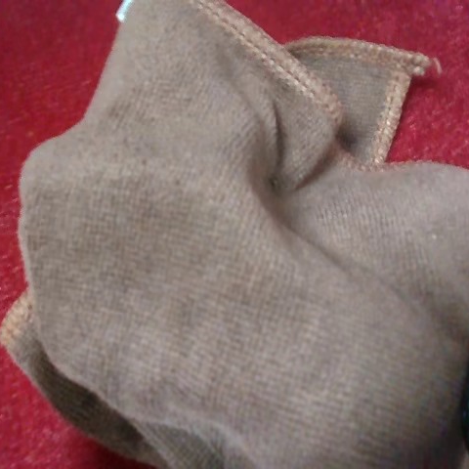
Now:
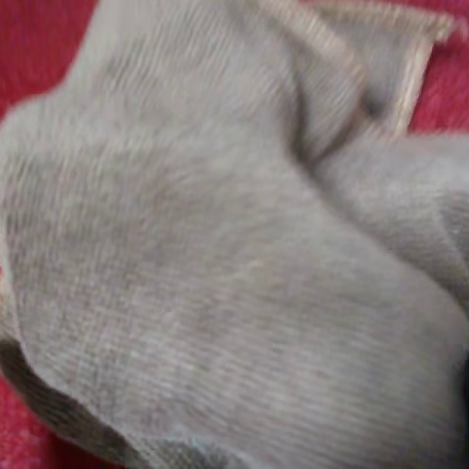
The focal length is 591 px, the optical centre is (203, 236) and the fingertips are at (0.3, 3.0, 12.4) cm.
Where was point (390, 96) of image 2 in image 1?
[372, 125]
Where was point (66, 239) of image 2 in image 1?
[75, 254]
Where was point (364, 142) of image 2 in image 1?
[340, 171]
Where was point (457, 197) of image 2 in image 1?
[416, 218]
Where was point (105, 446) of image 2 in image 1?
[119, 439]
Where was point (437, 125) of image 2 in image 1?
[414, 151]
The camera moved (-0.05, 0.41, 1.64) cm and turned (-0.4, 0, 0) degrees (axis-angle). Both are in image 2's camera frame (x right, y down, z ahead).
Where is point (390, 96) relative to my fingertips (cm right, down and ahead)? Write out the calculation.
Match in image 1: (372, 125)
Lens distortion: small
Corrected for the turn = (372, 125) rotated by (0.4, 0, 0) degrees = (372, 121)
Disparity in y = 121 - 96 = 25 px
Pixels from centre = 121 - 236 = -115 px
Depth = (focal length * move down - pixels from centre * move ahead) / disparity = (591 * 0.41 - (-115) * 1.64) / 25 = (242.31 - (-188.6)) / 25 = 430.91 / 25 = 17.2 cm
Right of the camera = (x - centre x) * depth / focal length = (390 - 203) * 17.2 / 591 = 5.4 cm
Down from the camera = (y - centre y) * depth / focal length = (96 - 236) * 17.2 / 591 = -4.1 cm
From the fingertips = (right, down, depth) - fingertips = (5.4, -4.1, 17.2) - (0.3, 3.0, 12.4) = (5.1, -7.1, 4.8) cm
Between the fingers? no
